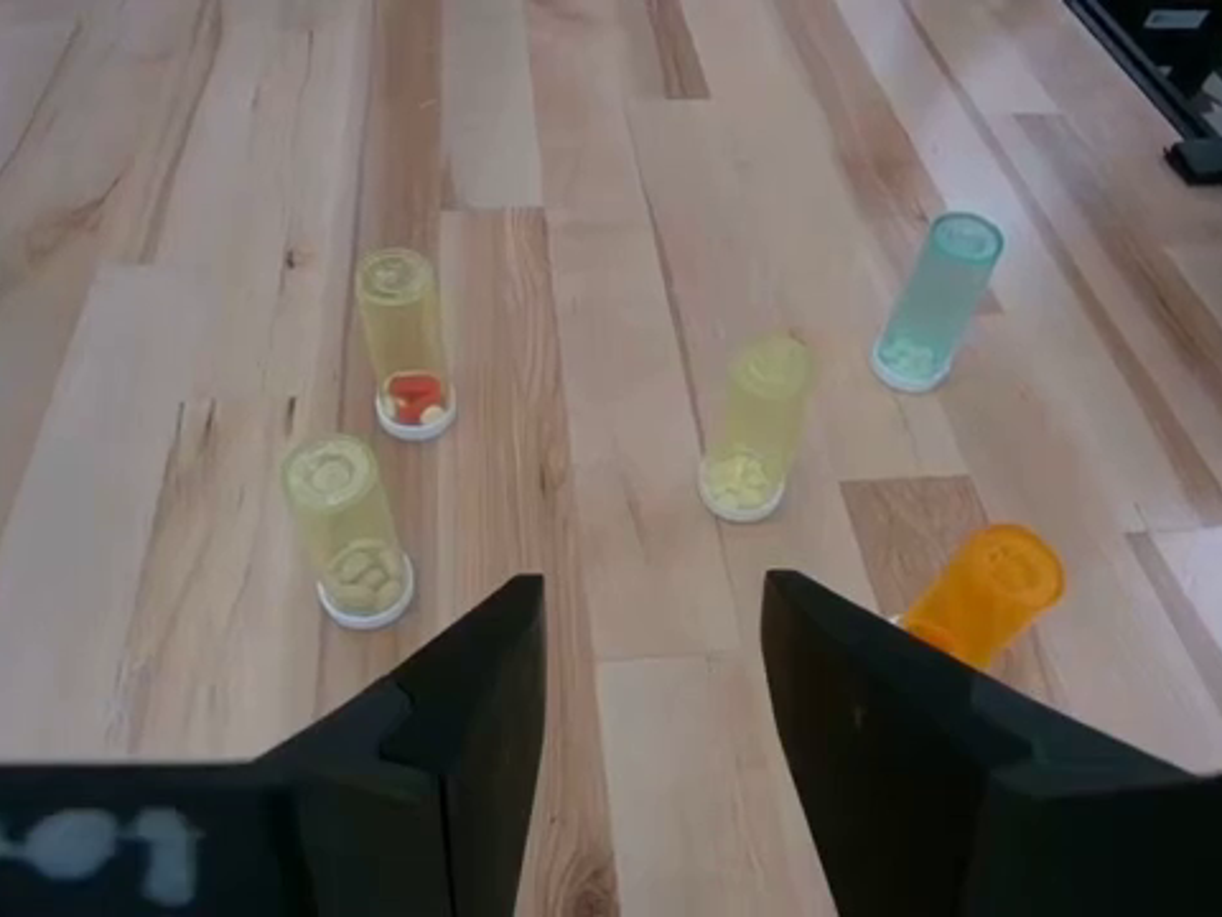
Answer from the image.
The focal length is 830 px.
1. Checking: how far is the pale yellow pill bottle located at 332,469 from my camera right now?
0.195m
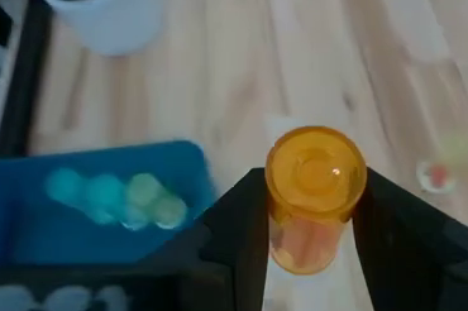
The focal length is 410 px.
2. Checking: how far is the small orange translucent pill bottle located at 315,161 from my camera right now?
0.093m
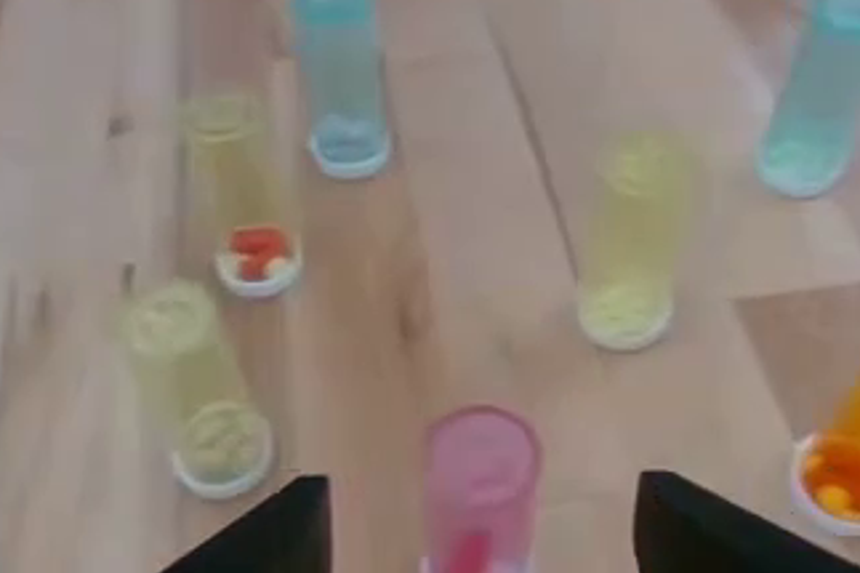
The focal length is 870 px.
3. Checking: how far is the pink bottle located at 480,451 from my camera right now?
0.162m
